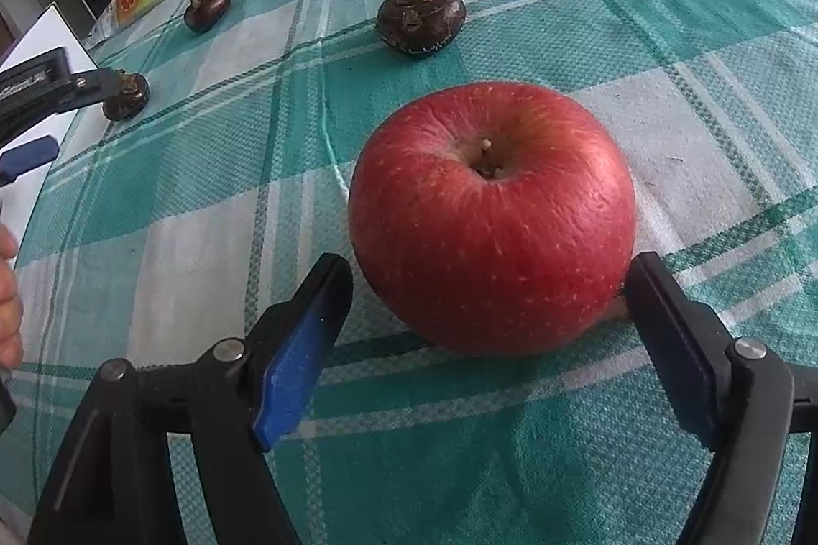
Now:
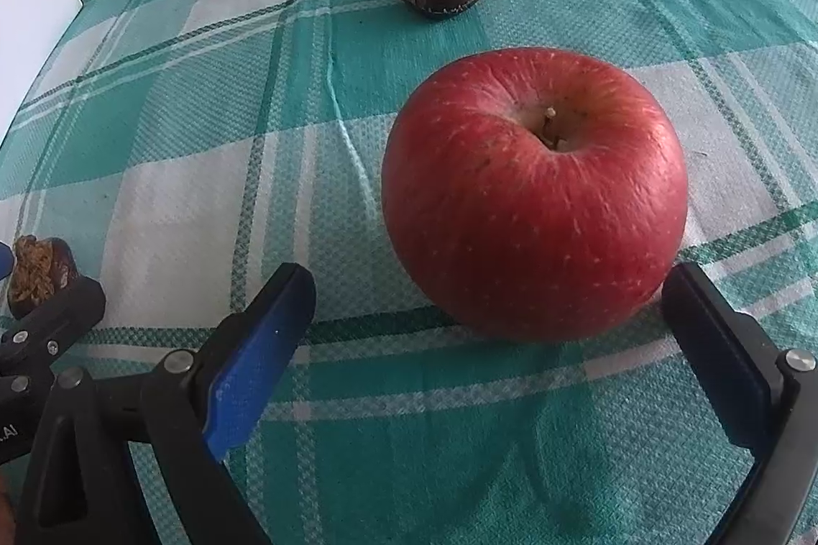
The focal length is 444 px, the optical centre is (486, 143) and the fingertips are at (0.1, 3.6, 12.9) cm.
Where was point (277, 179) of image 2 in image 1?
[281, 223]
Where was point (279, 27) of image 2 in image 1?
[278, 81]
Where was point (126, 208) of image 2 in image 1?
[151, 259]
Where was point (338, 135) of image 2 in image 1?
[333, 178]
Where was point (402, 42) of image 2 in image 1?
[388, 83]
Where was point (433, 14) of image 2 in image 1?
[414, 53]
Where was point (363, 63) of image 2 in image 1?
[353, 108]
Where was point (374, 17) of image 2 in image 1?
[362, 63]
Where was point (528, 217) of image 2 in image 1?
[454, 243]
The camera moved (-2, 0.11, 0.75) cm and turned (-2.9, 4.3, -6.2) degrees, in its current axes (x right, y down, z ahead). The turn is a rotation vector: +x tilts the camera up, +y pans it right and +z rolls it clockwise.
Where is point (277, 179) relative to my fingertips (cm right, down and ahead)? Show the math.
Match in image 1: (281, 223)
Lens distortion: too large to triangulate
Depth: about 14.4 cm
Right of the camera: about -7.4 cm
Down from the camera: about 1.3 cm
Offset = (right, down, depth) - fingertips = (-7.4, 1.3, 14.4) - (0.1, 3.6, 12.9) = (-7.5, -2.3, 1.5) cm
Is that point where the fingertips would close? no
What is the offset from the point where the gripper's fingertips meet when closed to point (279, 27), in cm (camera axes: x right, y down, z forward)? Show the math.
Match in image 1: (278, 81)
Lens distortion: significant, but it mostly cancels in the depth
Without the rotation = (278, 81) rotated by (2.9, -4.3, 6.2) degrees = (243, 30)
Parallax in x = 243 - 279 = -36 px
Pixels from centre = 243 - 486 = -243 px
Depth = (focal length * move right - pixels from centre * move ahead) / parallax = (444 * (-2) - (-243) * 0.75) / (-36) = (-888 - (-182.25)) / (-36) = -705.75 / (-36) = 19.6 cm
Right of the camera: about -10.2 cm
Down from the camera: about -5.7 cm
Offset = (right, down, depth) - fingertips = (-10.2, -5.7, 19.6) - (0.1, 3.6, 12.9) = (-10.3, -9.3, 6.7) cm
Is that point where the fingertips would close? no
